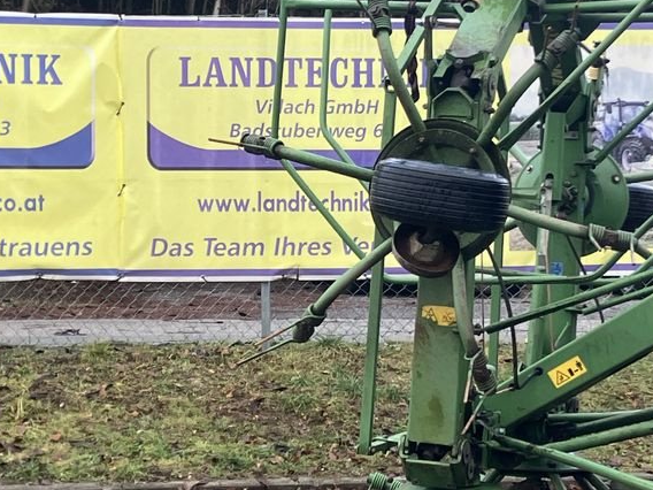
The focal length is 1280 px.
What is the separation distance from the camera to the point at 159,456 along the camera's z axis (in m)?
6.66

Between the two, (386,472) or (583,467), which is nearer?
(583,467)

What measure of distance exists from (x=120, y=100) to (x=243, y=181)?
965mm

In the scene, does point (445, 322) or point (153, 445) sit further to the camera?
point (153, 445)

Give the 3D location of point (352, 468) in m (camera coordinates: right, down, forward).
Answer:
(0.13, 1.16, 6.66)

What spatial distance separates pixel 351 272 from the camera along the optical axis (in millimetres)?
4006

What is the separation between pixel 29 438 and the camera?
690 centimetres

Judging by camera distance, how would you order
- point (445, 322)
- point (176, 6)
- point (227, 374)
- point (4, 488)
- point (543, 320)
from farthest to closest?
point (176, 6) > point (227, 374) > point (4, 488) > point (543, 320) > point (445, 322)

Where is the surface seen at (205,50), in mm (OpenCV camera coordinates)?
(-801, -1286, 8460)

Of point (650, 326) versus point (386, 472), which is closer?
point (650, 326)

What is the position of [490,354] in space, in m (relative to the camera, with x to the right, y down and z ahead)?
(0.62, 0.42, 4.89)

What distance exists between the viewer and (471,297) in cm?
405

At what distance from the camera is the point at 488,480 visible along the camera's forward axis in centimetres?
411

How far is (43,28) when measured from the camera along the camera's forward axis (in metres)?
8.28

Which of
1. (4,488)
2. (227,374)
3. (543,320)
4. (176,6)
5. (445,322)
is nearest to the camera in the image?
(445,322)

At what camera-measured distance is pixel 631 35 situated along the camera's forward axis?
368 inches

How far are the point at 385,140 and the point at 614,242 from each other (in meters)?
0.78

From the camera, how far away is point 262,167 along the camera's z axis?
8564 millimetres

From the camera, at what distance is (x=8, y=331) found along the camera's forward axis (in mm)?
9010

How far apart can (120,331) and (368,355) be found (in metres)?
5.32

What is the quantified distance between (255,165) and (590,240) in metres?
4.73

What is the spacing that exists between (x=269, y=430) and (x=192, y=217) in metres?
1.87

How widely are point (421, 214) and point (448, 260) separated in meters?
0.31
